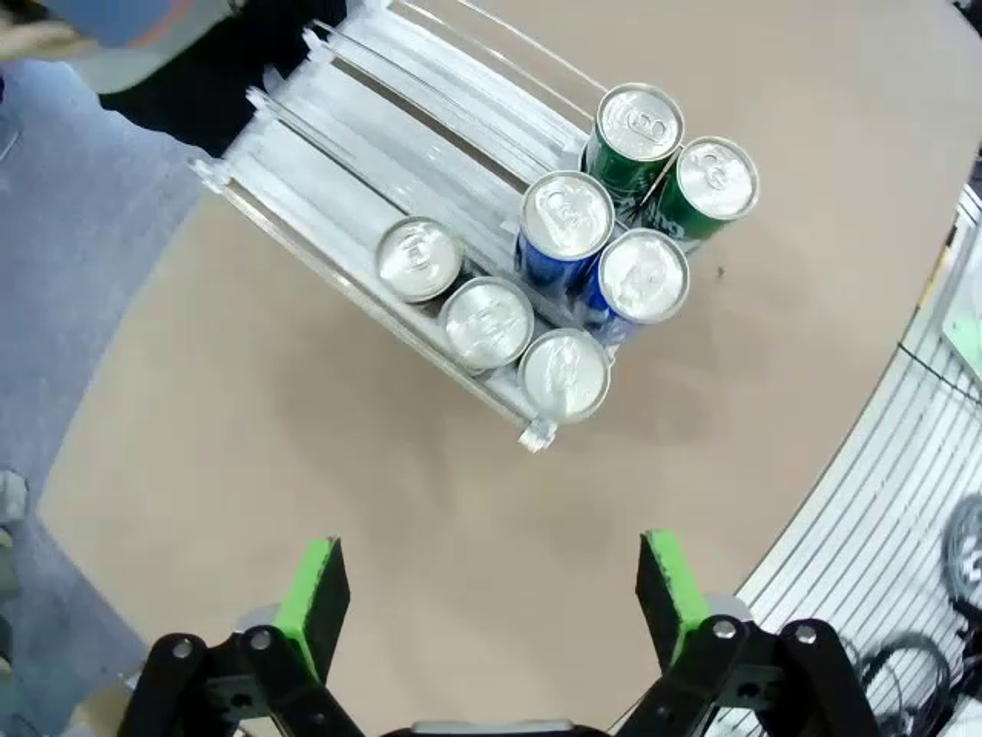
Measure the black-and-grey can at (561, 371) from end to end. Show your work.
Physical size ≈ 5.2 cm
Edge pixels: (533, 343), (598, 408)
Size in the image = √((598 − 533)² + (408 − 343)²) = 92 px
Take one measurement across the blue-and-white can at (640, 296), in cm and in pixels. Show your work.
Physical size ≈ 4.9 cm
Edge pixels: (605, 250), (660, 322)
Size in the image = √((660 − 605)² + (322 − 250)²) = 91 px
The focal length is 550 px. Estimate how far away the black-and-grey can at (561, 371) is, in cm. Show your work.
Depth = focal length × physical size ÷ size in the image = 550 × 5.2 ÷ 92 = 31.1 cm
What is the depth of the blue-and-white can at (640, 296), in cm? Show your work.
Depth = focal length × physical size ÷ size in the image = 550 × 4.9 ÷ 91 = 29.6 cm
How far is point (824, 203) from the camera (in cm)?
42.4
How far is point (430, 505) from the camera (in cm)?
43.9
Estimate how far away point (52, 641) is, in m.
1.345
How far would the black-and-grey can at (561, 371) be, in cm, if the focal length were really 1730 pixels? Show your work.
Depth = focal length × physical size ÷ size in the image = 1730 × 5.2 ÷ 92 = 97.8 cm
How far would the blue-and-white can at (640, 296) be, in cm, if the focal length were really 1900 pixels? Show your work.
Depth = focal length × physical size ÷ size in the image = 1900 × 4.9 ÷ 91 = 102.3 cm
